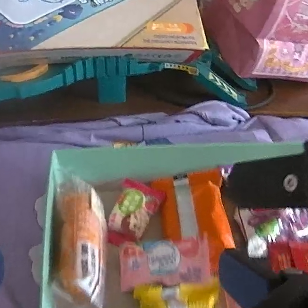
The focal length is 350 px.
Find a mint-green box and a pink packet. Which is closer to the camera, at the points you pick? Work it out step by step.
Mint-green box: at (58, 164), depth ≈ 32.0 cm
Pink packet: at (166, 258), depth ≈ 25.7 cm
Depths: 25.7 < 32.0
Answer: pink packet
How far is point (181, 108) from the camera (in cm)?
44.8
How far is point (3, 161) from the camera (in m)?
0.376
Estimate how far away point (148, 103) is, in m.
0.454
